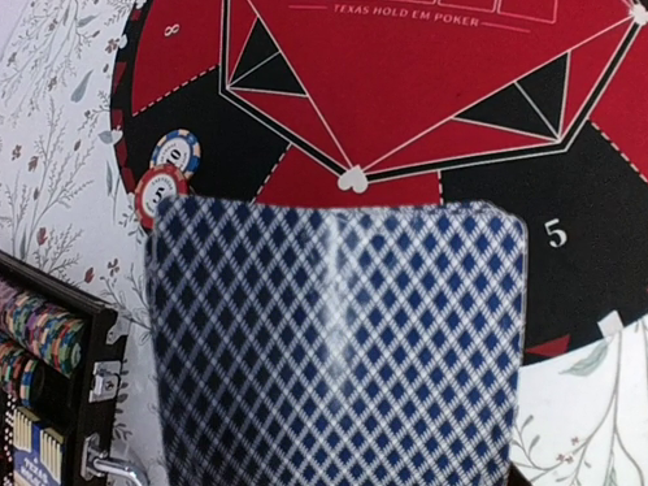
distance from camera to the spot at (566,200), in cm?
19.9 centimeters
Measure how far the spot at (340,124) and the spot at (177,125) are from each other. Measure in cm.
11.7 centimeters
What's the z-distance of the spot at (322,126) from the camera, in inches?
9.8 inches
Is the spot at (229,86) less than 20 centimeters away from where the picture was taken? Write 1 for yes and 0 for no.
0
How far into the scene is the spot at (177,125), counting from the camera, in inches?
11.2 inches
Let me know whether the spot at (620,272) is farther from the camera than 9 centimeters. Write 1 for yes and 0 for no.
1
